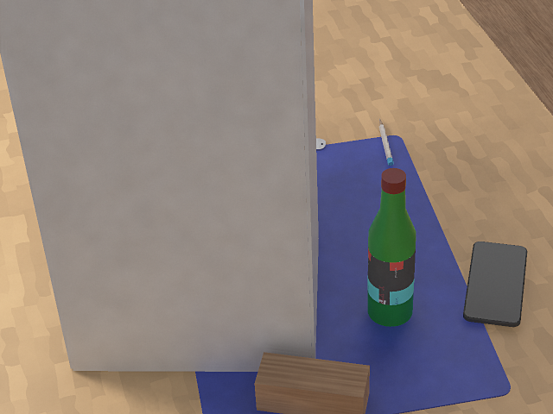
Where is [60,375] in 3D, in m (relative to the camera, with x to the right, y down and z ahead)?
(-0.278, 0.217, 1.554)

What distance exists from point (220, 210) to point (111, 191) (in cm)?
12.4

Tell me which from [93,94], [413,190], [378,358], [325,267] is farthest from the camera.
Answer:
[413,190]

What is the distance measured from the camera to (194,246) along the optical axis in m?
1.406

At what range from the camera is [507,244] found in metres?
1.693

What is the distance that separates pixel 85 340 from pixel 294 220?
33.3 cm

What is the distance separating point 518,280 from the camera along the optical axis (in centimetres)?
163.7

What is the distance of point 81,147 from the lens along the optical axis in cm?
132.0

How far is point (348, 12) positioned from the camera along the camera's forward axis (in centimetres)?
220.3

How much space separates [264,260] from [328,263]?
0.944 feet

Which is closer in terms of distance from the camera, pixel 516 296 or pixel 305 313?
pixel 305 313

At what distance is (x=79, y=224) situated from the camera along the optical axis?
139.2 cm

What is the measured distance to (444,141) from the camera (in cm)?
189.8

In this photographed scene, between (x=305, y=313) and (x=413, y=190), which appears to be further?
(x=413, y=190)

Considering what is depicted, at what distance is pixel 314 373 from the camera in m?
1.469

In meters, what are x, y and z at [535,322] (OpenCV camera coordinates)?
(0.340, 0.151, 1.591)

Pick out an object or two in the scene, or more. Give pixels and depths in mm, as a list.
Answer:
- pencil [385, 143]: 1882 mm
- block [311, 385]: 1455 mm

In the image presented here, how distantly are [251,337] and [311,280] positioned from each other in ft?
0.400
